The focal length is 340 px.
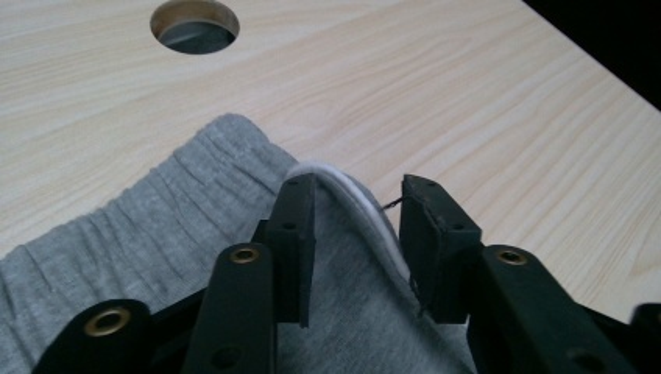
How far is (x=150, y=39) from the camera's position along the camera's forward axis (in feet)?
0.619

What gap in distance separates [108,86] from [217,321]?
16.7 cm

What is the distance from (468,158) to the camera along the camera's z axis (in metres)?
0.193

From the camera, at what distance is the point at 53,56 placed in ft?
0.564

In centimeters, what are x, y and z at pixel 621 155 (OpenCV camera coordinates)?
(19.1, -2.0, 21.9)

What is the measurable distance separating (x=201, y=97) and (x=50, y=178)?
7.6 centimetres

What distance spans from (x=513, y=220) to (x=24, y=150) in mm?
237

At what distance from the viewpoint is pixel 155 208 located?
130mm

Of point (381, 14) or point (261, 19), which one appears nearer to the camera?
point (261, 19)

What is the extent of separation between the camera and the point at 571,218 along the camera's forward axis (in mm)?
187

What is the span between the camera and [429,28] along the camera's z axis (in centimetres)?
24.1

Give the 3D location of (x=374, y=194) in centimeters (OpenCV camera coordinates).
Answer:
(2.3, 0.4, 17.1)

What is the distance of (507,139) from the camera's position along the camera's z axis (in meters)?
0.205

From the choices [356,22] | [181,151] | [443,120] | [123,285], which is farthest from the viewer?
[356,22]

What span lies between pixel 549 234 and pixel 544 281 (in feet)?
0.459

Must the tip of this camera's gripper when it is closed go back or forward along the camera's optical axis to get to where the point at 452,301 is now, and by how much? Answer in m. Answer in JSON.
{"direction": "back", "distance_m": 0.032}

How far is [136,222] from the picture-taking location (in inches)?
4.88

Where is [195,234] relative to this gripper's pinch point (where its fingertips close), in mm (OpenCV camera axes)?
(-61, 12, 15)

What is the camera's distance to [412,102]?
205mm

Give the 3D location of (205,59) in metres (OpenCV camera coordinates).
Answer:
(-0.070, -0.071, 0.190)

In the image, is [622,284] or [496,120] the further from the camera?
[496,120]

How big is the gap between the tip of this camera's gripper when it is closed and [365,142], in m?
0.078

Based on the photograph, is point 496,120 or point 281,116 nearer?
point 281,116

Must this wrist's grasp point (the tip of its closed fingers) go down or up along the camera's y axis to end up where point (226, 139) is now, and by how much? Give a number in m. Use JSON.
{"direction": "up", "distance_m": 0.029}

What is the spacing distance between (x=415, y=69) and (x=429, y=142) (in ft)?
0.188

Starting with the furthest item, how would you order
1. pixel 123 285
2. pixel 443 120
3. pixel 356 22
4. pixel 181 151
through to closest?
pixel 356 22
pixel 443 120
pixel 181 151
pixel 123 285

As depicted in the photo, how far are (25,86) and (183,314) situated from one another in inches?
6.66
